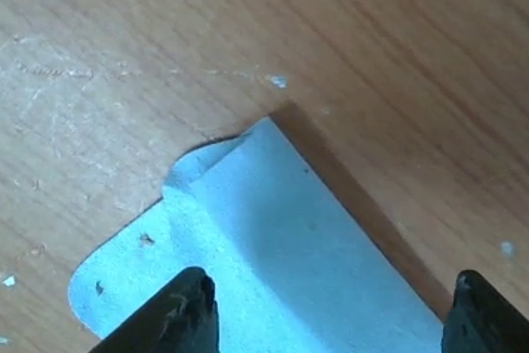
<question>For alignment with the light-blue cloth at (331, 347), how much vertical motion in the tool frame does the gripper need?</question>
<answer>Around 32 millimetres down, I think.</answer>
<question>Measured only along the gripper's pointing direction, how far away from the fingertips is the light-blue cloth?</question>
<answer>Around 15 millimetres to go.</answer>
